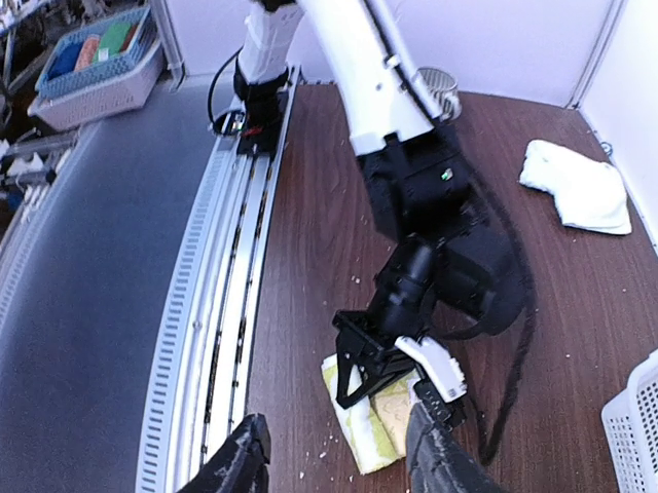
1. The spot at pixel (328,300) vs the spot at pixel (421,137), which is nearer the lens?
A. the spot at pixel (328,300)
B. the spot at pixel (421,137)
B. the spot at pixel (421,137)
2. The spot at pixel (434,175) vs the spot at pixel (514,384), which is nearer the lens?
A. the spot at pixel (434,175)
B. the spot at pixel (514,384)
A. the spot at pixel (434,175)
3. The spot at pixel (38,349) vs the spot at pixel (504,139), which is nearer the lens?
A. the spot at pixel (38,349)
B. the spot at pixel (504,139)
A. the spot at pixel (38,349)
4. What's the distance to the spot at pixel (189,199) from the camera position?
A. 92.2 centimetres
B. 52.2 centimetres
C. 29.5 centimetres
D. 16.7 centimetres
B. 52.2 centimetres
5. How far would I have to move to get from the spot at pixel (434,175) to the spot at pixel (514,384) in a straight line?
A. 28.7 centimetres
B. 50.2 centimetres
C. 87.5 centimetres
A. 28.7 centimetres
